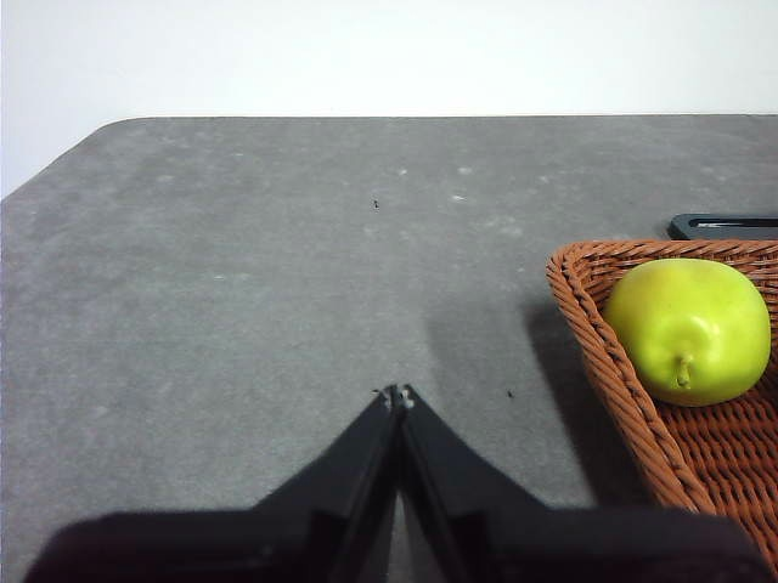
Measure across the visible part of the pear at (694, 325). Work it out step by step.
True size ~ 7.1 cm
Edge pixels: (654, 260), (737, 396)
Apparent size = sqrt((737 - 654)**2 + (396 - 260)**2) = 159 px
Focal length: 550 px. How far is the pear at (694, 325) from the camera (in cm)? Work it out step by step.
Depth = focal length * true size / apparent size = 550 * 7.1 / 159 = 24.6 cm
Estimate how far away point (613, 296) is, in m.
0.275
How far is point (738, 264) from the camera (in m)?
0.315
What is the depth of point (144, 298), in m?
0.376
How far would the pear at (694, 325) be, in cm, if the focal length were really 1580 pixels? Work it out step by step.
Depth = focal length * true size / apparent size = 1580 * 7.1 / 159 = 70.6 cm
